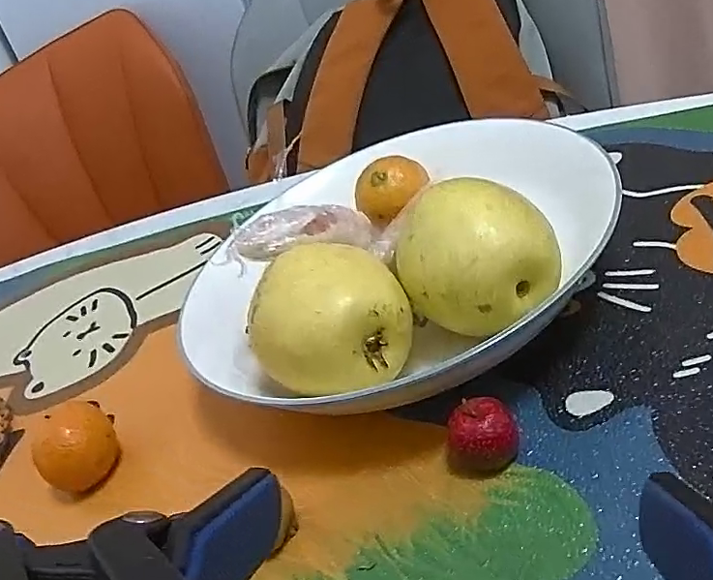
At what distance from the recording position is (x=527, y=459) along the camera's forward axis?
0.775ft

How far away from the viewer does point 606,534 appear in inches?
7.82

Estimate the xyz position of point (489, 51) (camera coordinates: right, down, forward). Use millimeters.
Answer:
(122, -228, 655)

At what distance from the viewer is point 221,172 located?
43.01 inches

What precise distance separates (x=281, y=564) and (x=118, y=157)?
3.273ft

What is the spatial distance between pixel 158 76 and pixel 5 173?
0.324m

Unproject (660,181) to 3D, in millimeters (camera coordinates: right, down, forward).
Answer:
(152, -56, 338)

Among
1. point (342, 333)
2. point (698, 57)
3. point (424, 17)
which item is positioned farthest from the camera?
point (698, 57)

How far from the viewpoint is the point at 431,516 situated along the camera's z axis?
23.3cm

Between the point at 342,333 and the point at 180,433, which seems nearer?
the point at 342,333

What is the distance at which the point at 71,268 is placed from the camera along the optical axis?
57.9cm

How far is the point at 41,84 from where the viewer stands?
1.112 meters

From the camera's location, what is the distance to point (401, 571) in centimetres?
22.0

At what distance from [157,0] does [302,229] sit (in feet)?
3.130

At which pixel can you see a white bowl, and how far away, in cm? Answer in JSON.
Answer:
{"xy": [583, 172], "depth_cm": 30.5}

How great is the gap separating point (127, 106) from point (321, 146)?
511 millimetres

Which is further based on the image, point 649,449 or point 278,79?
point 278,79

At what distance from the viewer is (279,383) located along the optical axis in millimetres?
268
